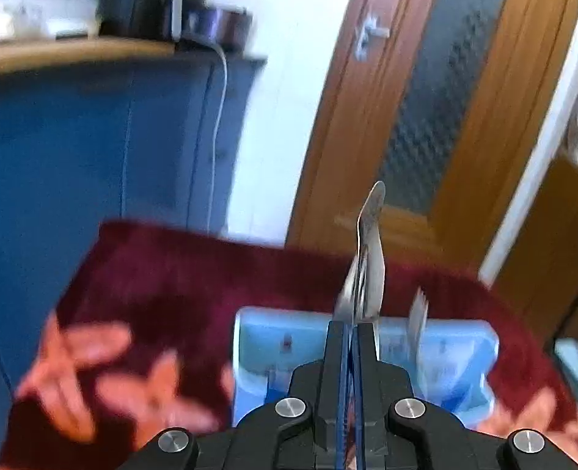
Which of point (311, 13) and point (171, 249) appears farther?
point (311, 13)

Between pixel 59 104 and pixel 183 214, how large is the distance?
721 millimetres

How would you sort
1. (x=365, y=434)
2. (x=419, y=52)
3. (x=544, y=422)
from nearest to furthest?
(x=365, y=434) → (x=544, y=422) → (x=419, y=52)

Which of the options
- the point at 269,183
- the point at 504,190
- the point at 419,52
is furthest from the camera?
the point at 269,183

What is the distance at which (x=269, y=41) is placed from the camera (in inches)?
53.70

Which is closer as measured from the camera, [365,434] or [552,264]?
[365,434]

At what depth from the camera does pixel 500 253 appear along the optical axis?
4.541 ft

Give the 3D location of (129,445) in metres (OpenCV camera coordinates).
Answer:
(-0.133, 0.161, 0.245)

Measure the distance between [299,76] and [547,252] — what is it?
1.117 m

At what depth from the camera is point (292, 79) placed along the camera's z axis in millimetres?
1408

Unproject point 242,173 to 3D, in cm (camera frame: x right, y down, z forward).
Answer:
(-20.4, -26.3, 162.5)

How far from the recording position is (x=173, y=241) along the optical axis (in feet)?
1.572

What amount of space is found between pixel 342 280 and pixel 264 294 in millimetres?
115

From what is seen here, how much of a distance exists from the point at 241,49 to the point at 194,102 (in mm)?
414

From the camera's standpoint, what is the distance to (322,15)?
4.171 ft

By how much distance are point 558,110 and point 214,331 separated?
1479mm

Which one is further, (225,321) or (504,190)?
(504,190)

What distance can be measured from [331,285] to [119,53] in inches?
23.92

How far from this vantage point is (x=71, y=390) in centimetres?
26.2

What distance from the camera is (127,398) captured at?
272mm

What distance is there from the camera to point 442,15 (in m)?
1.136

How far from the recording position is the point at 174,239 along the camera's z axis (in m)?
0.483

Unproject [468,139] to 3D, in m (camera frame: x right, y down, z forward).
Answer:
(0.685, -0.376, 1.306)
